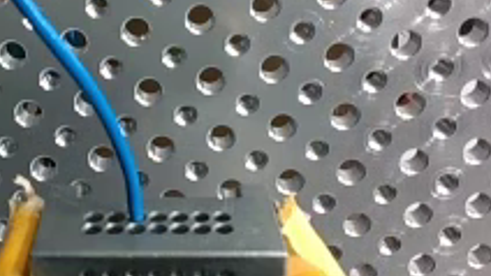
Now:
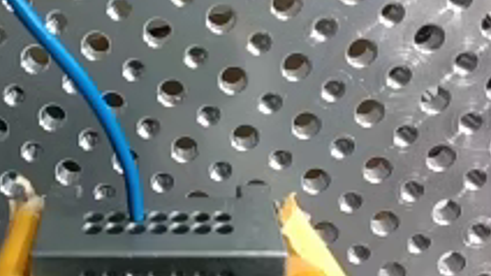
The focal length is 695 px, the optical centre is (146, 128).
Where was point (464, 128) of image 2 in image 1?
[438, 133]
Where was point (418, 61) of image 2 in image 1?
[394, 66]
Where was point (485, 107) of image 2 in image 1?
[459, 113]
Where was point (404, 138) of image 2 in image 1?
[378, 141]
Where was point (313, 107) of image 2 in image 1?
[290, 110]
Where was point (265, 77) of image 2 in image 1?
[242, 78]
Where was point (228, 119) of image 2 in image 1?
[204, 119]
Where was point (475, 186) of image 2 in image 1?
[447, 190]
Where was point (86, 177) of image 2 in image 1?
[62, 173]
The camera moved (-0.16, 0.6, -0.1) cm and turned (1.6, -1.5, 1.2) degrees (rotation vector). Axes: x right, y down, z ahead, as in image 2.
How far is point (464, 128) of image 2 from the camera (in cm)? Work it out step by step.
In image 1: (438, 133)
Lens distortion: small
Corrected for the turn = (438, 133) rotated by (-1.6, 1.5, -1.2) degrees = (460, 146)
Shift in y = 146 - 128 = 18 px
Pixels from centre = 146 - 128 = 18 px
Depth = (focal length · move down - pixels from centre · move ahead) / shift = (695 · 0.6 - 18 · (-0.1)) / 18 = (417 - (-1.8)) / 18 = 418.8 / 18 = 23.3 cm
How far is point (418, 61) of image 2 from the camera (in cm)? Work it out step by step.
In image 1: (394, 66)
Lens distortion: small
Corrected for the turn = (394, 66) rotated by (-1.6, 1.5, -1.2) degrees = (413, 80)
Shift in y = 80 - 61 = 19 px
Pixels from centre = 80 - 128 = -48 px
Depth = (focal length · move down - pixels from centre · move ahead) / shift = (695 · 0.6 - (-48) · (-0.1)) / 19 = (417 - 4.8) / 19 = 412.2 / 19 = 21.7 cm
